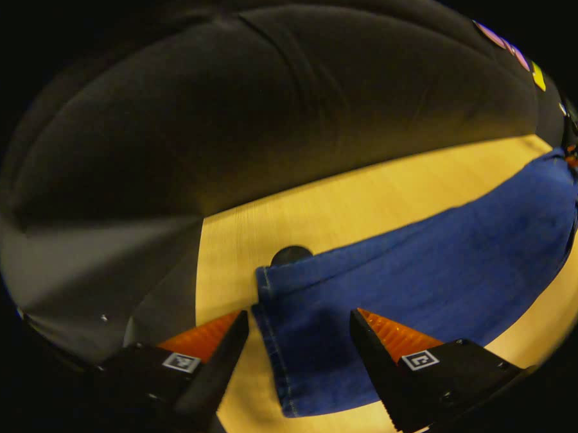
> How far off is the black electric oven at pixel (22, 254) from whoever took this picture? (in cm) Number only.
Can't see any black electric oven
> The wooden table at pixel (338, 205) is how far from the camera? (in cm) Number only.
32.1
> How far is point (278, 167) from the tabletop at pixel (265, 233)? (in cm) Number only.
12.2
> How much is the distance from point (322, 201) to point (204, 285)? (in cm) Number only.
24.5
